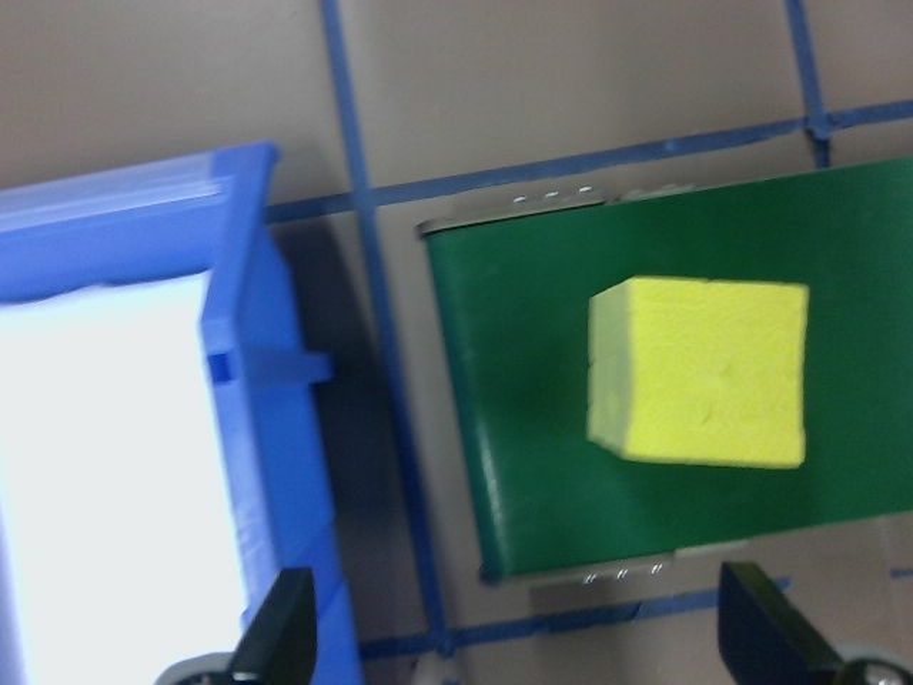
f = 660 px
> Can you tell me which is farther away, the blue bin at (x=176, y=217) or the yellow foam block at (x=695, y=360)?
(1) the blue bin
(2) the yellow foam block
1
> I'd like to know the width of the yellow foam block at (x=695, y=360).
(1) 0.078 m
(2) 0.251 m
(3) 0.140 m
1
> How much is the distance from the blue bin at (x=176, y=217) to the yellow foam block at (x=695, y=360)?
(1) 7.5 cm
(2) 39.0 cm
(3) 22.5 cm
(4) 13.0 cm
3
